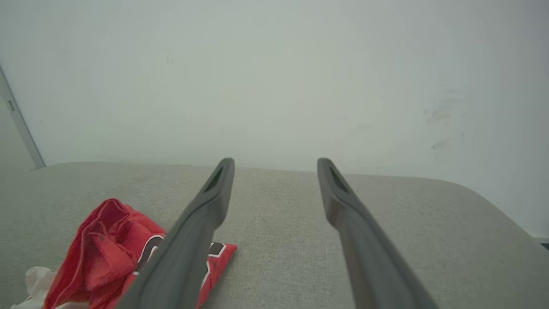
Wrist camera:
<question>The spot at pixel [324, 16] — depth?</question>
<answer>497 mm</answer>
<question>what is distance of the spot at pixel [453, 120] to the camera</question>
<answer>529 mm</answer>
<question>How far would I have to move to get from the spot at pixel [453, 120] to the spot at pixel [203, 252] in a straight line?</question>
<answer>685 mm</answer>
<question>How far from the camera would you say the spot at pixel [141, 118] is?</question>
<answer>685 mm</answer>
